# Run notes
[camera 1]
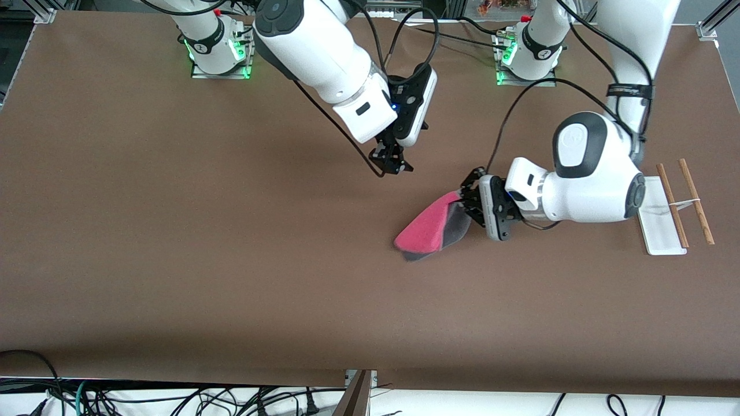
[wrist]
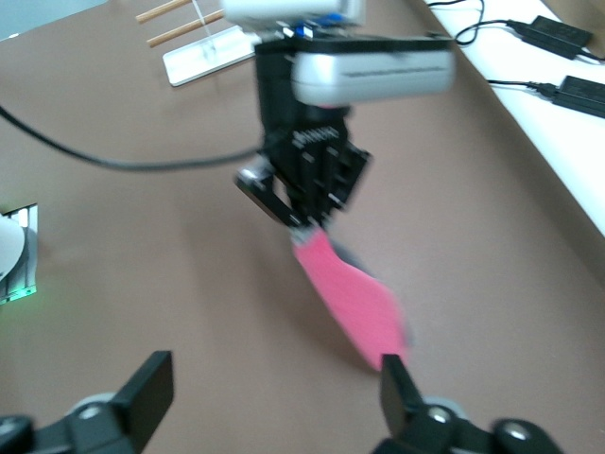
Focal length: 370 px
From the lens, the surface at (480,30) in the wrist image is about 76.5 cm away.
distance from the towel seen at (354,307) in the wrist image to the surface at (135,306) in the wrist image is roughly 40.3 cm
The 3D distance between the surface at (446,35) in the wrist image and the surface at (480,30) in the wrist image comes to 7.0 cm.
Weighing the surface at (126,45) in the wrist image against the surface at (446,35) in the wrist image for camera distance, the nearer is the surface at (446,35) in the wrist image.
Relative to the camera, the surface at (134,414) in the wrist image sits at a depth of 11.6 cm.
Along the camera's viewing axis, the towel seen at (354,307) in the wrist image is 40.8 cm out.
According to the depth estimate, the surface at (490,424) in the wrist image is 48.0 cm from the camera.
